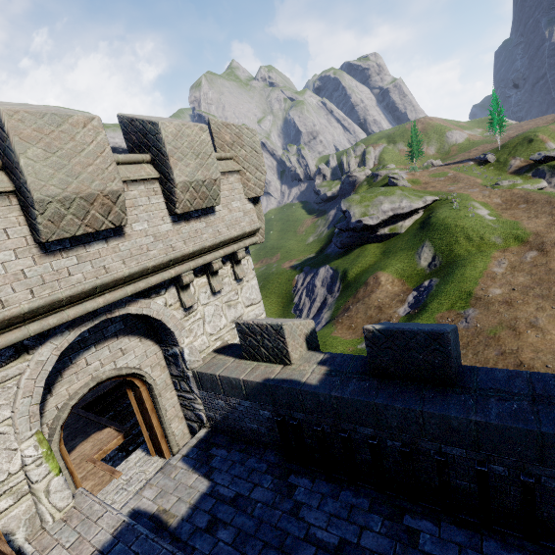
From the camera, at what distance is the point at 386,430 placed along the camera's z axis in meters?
5.15

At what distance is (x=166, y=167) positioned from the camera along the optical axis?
6.32 meters

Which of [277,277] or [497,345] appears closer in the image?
[497,345]

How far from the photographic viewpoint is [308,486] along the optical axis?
5863mm

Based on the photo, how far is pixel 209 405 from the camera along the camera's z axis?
7651 millimetres

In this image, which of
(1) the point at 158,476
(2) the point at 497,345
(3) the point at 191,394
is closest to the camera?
(1) the point at 158,476

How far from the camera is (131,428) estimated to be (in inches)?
443

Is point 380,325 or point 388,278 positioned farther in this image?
point 388,278

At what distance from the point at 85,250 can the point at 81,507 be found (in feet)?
13.8

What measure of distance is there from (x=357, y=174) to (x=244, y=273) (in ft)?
211

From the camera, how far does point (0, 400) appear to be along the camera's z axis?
4828 millimetres

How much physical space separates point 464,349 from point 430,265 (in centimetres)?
1471

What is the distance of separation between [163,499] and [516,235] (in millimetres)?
38573

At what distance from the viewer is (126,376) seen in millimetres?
7240

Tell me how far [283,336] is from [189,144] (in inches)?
178

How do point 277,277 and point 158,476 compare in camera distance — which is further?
point 277,277

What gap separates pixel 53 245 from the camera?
16.4 feet

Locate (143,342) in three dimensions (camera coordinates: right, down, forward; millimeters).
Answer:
(-3137, 1517, 7514)

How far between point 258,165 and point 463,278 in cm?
2764

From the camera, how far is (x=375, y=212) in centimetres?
4459

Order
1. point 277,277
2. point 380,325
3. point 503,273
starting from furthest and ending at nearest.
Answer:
1. point 277,277
2. point 503,273
3. point 380,325

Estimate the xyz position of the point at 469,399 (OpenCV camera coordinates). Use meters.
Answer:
(2.84, 1.80, 4.64)

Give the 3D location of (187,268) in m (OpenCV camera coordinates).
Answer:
(-2.04, -0.23, 7.21)
